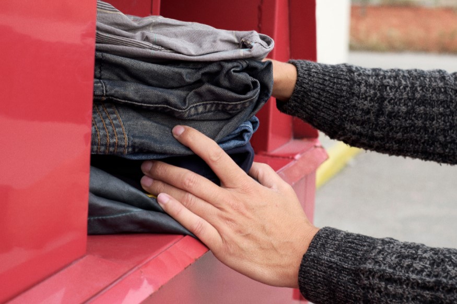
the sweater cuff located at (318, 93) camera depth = 953 millimetres
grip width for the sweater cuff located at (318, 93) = 89 millimetres
